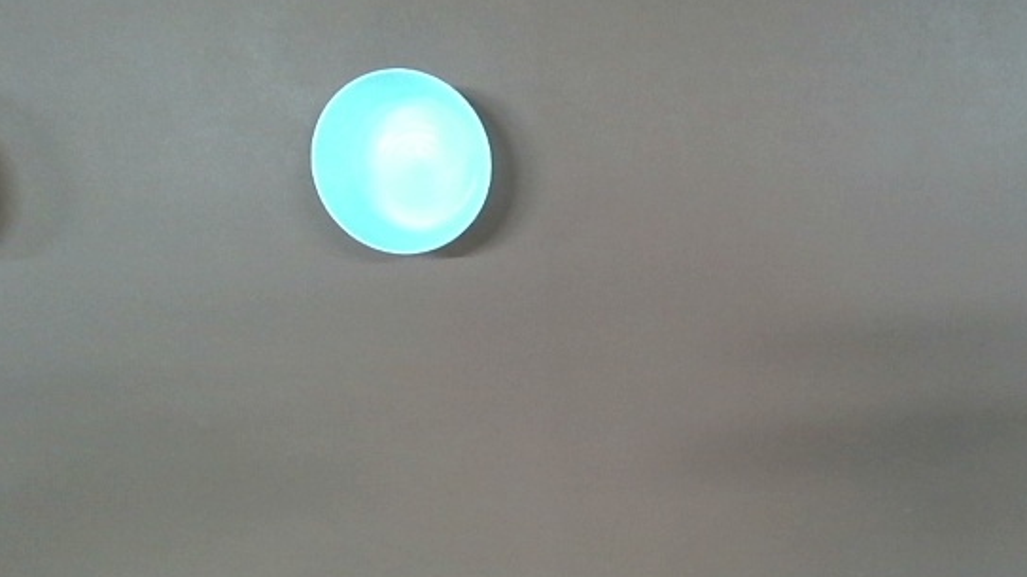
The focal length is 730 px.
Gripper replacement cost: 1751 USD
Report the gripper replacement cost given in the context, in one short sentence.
The gripper replacement cost is 1751 USD.
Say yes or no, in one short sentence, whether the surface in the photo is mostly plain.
Yes, the surface is mostly plain.
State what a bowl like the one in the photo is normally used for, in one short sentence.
It is normally used for holding food.
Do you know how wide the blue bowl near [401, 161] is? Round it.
Approx. 0.12 m.
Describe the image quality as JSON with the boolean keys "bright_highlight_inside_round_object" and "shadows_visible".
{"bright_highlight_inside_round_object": true, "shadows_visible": true}
